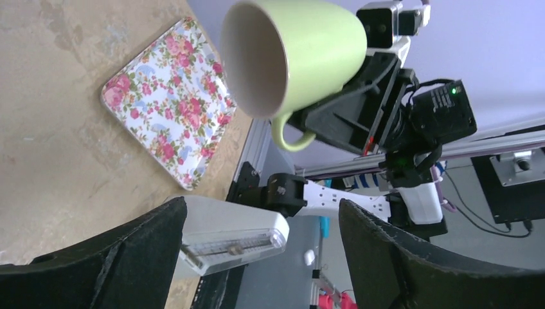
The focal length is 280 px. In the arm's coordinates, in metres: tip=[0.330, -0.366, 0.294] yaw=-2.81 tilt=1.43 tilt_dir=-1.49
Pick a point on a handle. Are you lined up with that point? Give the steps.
Handle: pixel (283, 140)
Where the gripper would land if it went straight down: (16, 239)
Gap right in the image ≈ 0.054 m
Gap up in the image ≈ 0.067 m
Image right, in the arm's axes = (cos(yaw), sin(yaw)) = (cos(-2.81), sin(-2.81)) = (-0.946, -0.326)
Image up, in the arm's axes = (-sin(yaw), cos(yaw)) = (0.326, -0.946)
Move = gap right × image right + gap up × image up = 0.054 × (-0.946, -0.326) + 0.067 × (0.326, -0.946) = (-0.029, -0.081) m
New position = tip + move = (0.330, -0.366) + (-0.029, -0.081) = (0.301, -0.447) m
Distance to move = √((-0.029)² + (-0.081)²) = 0.086 m
Lined up (within 0.02 m)? 0.086 ≥ 0.02, so no
